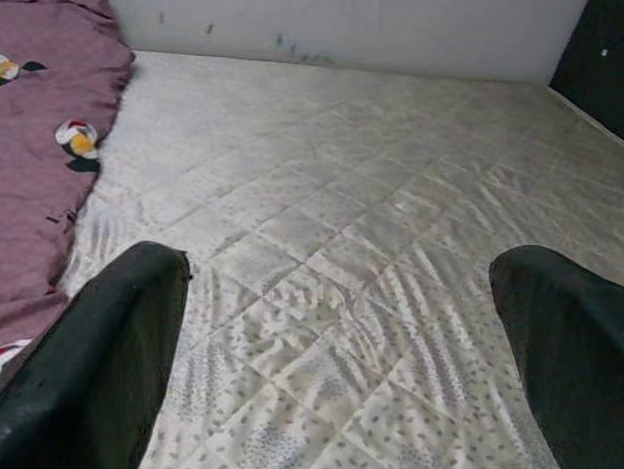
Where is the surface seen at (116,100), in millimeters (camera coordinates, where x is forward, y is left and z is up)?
(903, 373, 254)

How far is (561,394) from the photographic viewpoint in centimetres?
8.0

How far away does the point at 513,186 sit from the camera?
92.8 cm

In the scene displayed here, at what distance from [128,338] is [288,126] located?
92.2 cm

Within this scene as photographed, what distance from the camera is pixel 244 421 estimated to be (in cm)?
47.1

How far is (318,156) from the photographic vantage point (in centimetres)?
89.1

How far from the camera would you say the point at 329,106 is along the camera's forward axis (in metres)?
1.067

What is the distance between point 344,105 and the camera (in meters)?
1.085

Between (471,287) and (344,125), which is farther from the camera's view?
(344,125)

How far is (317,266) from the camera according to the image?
0.661 meters

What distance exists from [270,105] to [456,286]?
0.574m

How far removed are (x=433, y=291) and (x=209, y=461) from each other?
367mm

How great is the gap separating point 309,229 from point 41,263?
0.358 meters

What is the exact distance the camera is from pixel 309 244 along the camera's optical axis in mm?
694

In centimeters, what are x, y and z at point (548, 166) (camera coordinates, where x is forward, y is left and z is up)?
(101.3, -50.0, 14.4)

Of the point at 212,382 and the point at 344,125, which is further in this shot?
the point at 344,125

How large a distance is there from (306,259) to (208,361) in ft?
0.688

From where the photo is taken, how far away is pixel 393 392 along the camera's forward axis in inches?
20.63

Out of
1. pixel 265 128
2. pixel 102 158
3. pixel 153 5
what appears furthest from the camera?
pixel 153 5

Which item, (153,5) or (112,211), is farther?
(153,5)

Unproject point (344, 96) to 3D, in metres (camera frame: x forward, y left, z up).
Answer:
(1.127, -0.077, 0.325)

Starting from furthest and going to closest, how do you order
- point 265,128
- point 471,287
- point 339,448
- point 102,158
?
1. point 265,128
2. point 102,158
3. point 471,287
4. point 339,448

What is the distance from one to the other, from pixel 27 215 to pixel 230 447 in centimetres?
41.0
